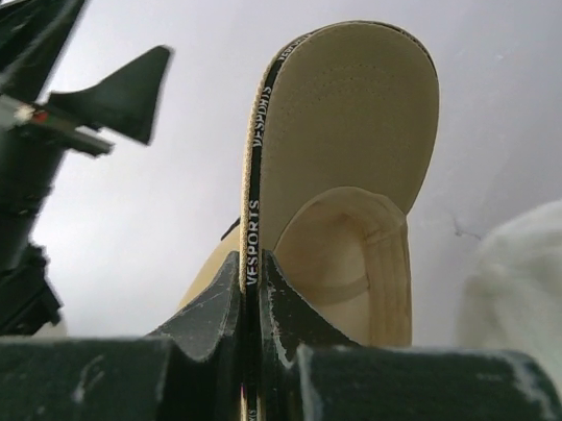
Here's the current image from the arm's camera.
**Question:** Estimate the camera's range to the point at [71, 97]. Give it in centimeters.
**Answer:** The point at [71, 97] sits 32.8 centimeters from the camera.

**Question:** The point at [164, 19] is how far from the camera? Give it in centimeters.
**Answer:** The point at [164, 19] has a depth from the camera of 61.2 centimeters.

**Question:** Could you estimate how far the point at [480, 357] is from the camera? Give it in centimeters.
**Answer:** The point at [480, 357] lies at roughly 3.4 centimeters from the camera.

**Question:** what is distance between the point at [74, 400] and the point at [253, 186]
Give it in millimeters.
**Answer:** The vector from the point at [74, 400] to the point at [253, 186] has a length of 85 millimeters.

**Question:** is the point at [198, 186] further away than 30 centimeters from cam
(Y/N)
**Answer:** Y.

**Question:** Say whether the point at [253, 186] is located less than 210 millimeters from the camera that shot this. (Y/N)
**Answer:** Y.

